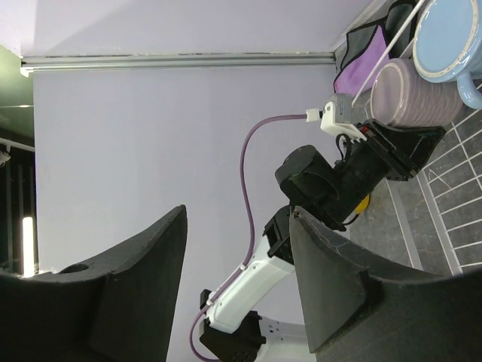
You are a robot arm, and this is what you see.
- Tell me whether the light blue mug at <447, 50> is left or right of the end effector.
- Right.
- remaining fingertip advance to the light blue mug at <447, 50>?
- About 22.7 centimetres.
